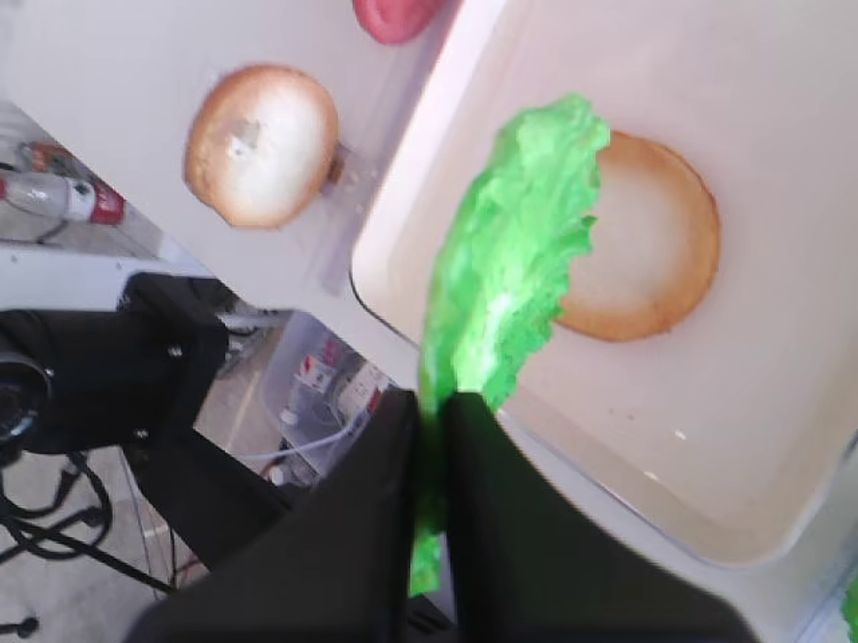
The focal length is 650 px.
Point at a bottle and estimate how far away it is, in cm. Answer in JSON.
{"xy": [46, 194], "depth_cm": 107.6}
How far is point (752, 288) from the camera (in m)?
0.294
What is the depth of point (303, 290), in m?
0.439
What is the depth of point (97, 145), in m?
0.563
